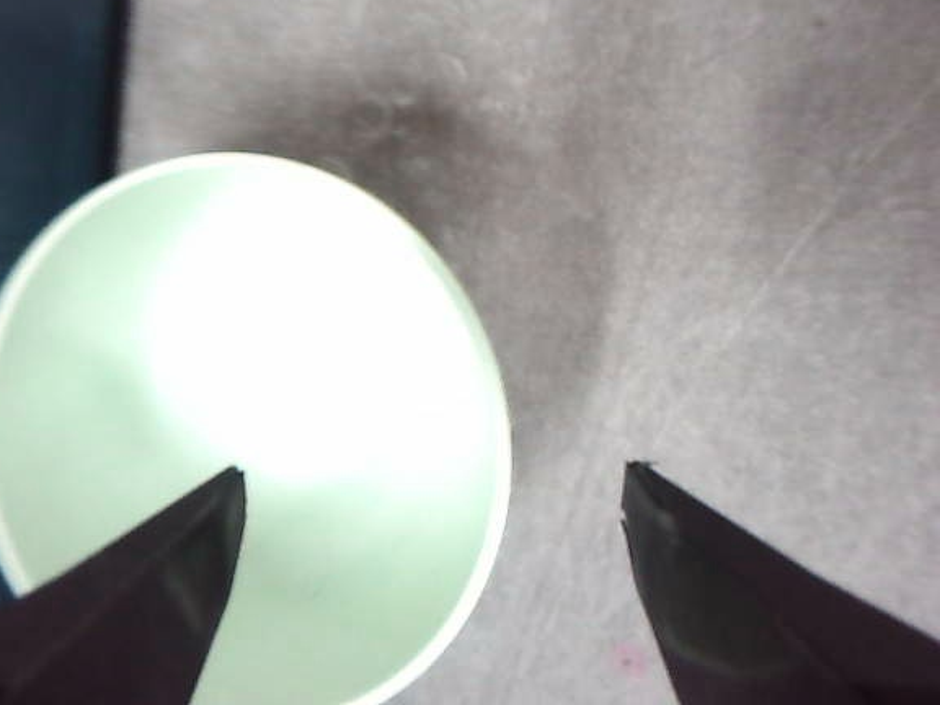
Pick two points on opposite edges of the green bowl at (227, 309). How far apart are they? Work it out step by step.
True span ~ 14.1 cm
Opposite edges: (9, 279), (487, 576)
Span in pixels = sqrt((487 - 9)**2 + (576 - 279)**2) = 563 px
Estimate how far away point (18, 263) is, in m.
0.244
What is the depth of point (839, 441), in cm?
19.9
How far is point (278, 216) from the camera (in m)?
0.211
